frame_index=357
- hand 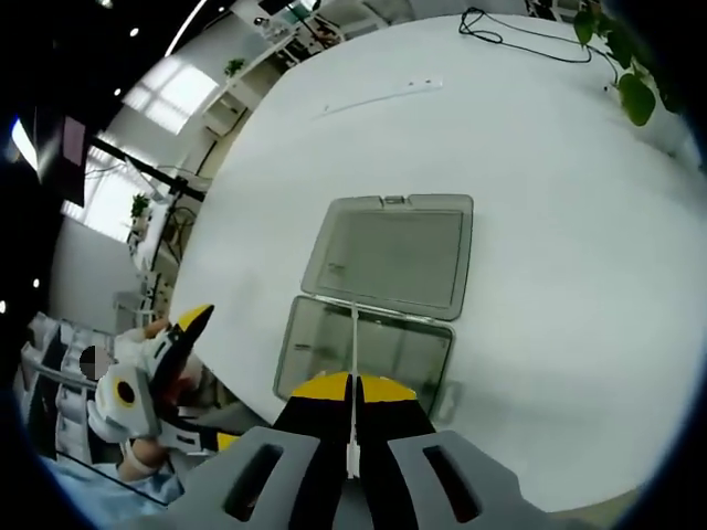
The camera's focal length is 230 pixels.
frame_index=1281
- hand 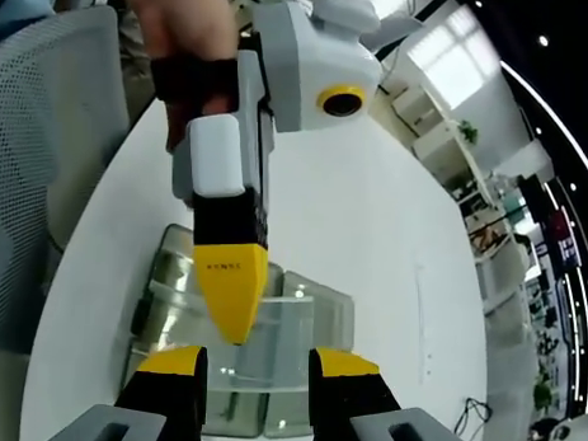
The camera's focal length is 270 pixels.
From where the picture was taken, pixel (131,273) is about 7.9 inches away.
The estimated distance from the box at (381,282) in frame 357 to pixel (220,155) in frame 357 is 163.0 inches.
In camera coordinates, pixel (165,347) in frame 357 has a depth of 7.3 inches.
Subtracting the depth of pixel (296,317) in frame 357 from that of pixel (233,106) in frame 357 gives 114.9 inches.
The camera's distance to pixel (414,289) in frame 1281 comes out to 19.4 inches.
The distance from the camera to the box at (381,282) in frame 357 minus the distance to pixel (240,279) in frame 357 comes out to -6.6 inches.
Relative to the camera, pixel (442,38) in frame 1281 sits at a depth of 130.8 inches.
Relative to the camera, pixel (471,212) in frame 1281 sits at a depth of 135.1 inches.
